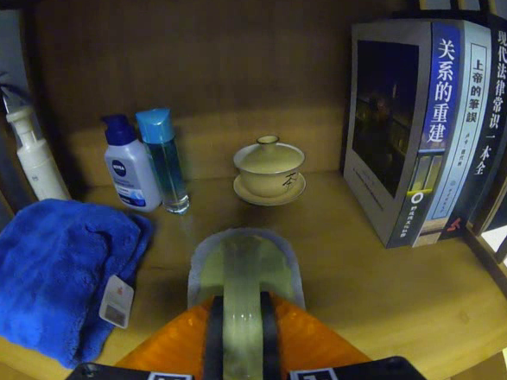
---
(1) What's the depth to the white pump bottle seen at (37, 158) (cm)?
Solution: About 28.0 centimetres from the camera.
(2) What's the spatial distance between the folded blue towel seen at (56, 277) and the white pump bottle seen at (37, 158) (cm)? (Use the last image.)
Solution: My estimate is 20.5 centimetres.
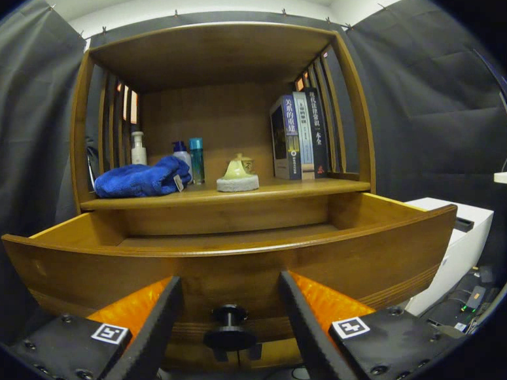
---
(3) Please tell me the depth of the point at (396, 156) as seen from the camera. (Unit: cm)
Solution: The point at (396, 156) sits about 133.8 centimetres away.
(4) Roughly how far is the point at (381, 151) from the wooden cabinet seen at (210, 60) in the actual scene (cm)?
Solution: They're about 143.1 centimetres apart.
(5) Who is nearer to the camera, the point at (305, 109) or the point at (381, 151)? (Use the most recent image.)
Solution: The point at (305, 109) is closer to the camera.
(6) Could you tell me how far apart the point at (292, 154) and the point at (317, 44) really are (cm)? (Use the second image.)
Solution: That's roughly 35.5 centimetres.
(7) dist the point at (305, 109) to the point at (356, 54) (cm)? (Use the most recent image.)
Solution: Around 157.6 centimetres, point to point.
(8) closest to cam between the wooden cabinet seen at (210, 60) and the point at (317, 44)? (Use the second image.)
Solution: The closer one is the point at (317, 44).
